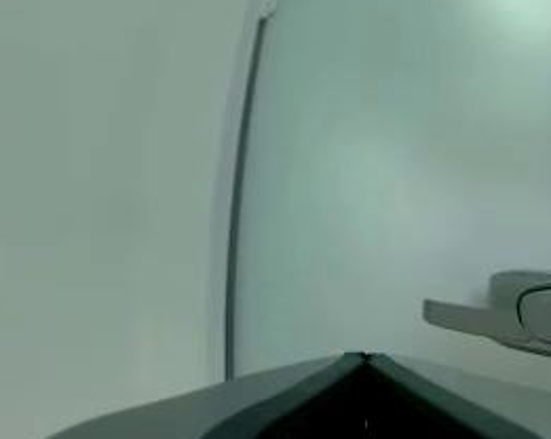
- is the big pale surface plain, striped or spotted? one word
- plain
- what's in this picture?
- a close view of a pale, smooth surface with a dark vertical gap, a grey lever handle at the right and part of the gripper along the bottom.
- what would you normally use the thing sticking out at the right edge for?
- it's for opening a door.
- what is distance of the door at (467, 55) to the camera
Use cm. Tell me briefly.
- The range from the camera to the door at (467, 55) is 63.8 cm.
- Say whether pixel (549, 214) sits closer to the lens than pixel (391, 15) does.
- yes
